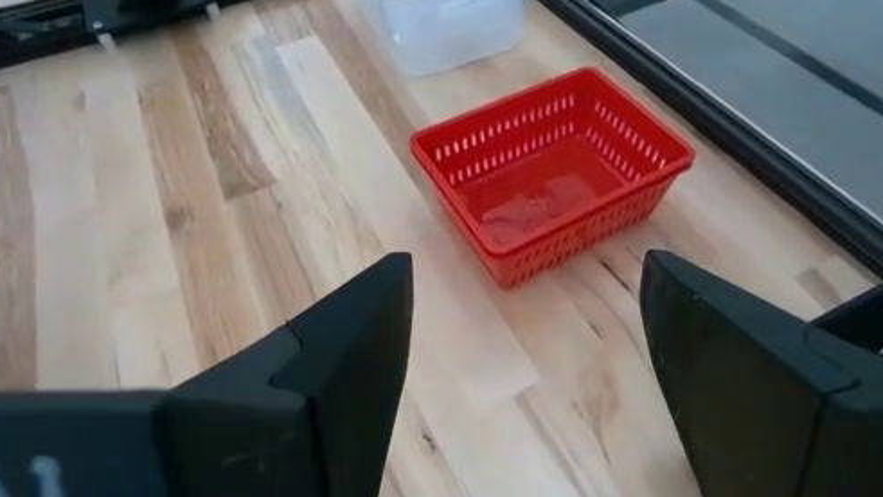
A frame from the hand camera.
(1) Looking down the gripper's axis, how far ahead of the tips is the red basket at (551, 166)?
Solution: 32.7 cm.
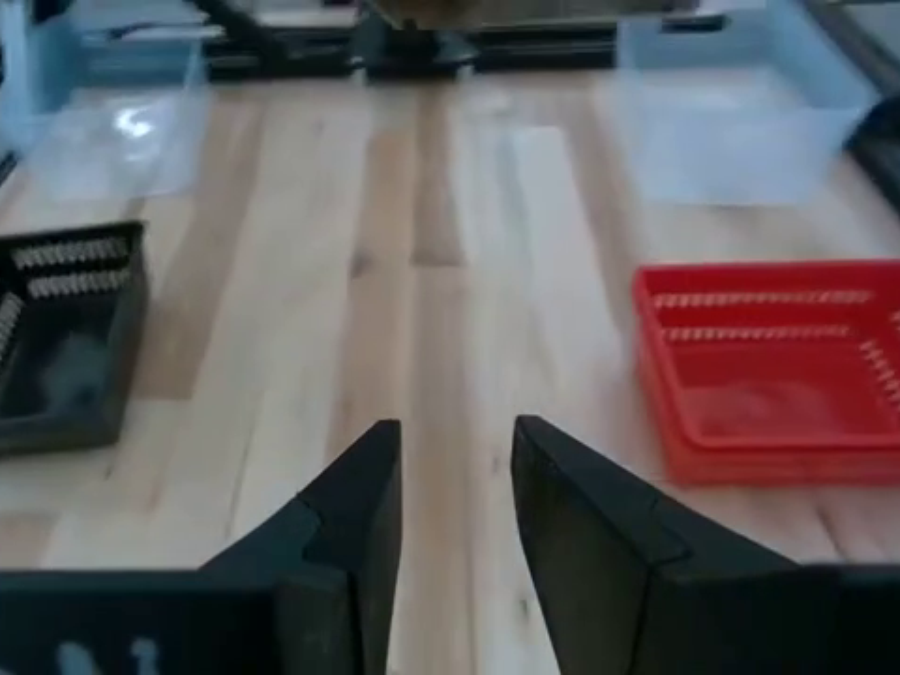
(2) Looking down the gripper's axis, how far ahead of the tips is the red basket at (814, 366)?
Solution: 23.3 cm.
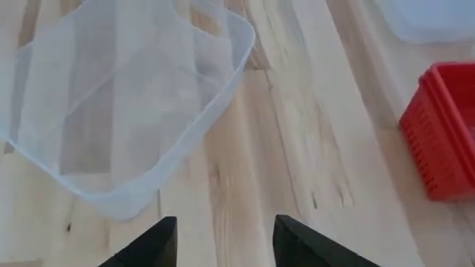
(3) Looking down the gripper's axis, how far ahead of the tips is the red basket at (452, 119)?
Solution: 15.4 cm.
